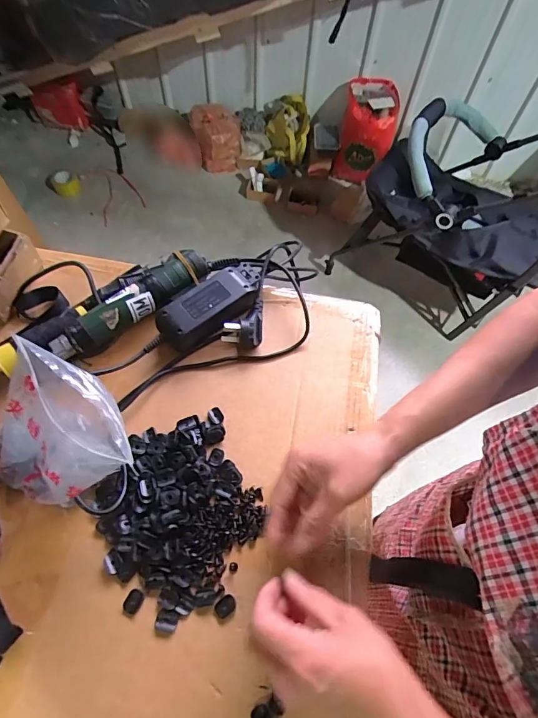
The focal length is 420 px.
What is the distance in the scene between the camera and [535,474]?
267mm

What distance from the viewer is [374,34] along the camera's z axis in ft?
5.138

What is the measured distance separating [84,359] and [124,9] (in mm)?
1259

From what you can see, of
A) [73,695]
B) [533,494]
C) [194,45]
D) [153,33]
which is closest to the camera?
[533,494]

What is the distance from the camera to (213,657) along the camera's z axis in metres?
0.366

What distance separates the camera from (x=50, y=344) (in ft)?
1.520

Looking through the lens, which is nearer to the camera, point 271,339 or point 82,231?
point 271,339

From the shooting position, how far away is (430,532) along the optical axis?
394 mm

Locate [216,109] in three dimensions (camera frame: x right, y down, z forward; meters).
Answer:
(-0.213, -1.021, 1.708)

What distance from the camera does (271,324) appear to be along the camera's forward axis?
1.738 feet

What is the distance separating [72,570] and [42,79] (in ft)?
6.157

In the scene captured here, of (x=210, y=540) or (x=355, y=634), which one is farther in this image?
(x=210, y=540)

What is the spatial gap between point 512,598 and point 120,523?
0.332 meters

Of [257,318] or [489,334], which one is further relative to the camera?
[257,318]

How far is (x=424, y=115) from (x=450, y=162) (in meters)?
0.970

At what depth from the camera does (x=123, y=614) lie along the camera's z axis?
1.243 ft

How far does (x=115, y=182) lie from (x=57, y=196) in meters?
0.242

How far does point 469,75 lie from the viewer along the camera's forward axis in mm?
1638

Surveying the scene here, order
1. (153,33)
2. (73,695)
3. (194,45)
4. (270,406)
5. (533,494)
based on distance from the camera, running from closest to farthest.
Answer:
1. (533,494)
2. (73,695)
3. (270,406)
4. (153,33)
5. (194,45)

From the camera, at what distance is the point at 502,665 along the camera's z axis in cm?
25.3

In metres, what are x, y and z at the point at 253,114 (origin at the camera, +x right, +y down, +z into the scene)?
(-0.066, -1.058, 1.806)

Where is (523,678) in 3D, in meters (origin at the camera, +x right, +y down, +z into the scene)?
(0.151, 0.190, 0.248)

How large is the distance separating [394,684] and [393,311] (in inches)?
56.54
